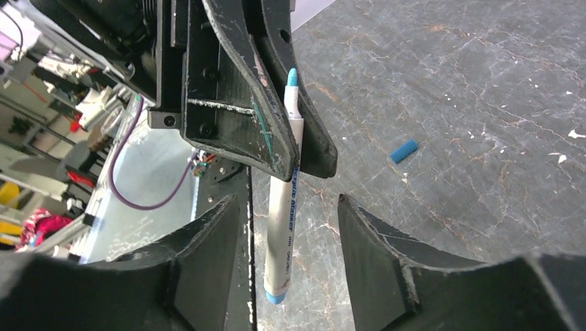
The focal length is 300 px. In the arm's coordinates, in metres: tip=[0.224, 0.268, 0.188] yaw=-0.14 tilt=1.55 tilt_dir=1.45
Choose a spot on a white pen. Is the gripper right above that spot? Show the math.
White pen: at (283, 189)
Spot straight below the gripper: (396, 286)
Gap right in the image: about 0.011 m (as if seen from straight overhead; perspective puts the point's pixel left of the landing spot)
Gap up in the image: about -0.009 m (as if seen from straight overhead; perspective puts the point's pixel above the landing spot)
Image right, in the arm's axes = (cos(yaw), sin(yaw)) = (cos(-0.14), sin(-0.14)) = (0.990, -0.140)
Image up, in the arm's axes = (-sin(yaw), cos(yaw)) = (0.140, 0.990)
Move = gap right * image right + gap up * image up = 0.011 * (0.990, -0.140) + (-0.009) * (0.140, 0.990) = (0.010, -0.010) m
Target = tip + move = (0.224, 0.268) + (0.010, -0.010) = (0.234, 0.258) m
Distance to move = sqrt(0.010^2 + (-0.010)^2) = 0.014 m
Lined up (within 0.02 m)? 0.014 < 0.02, so yes
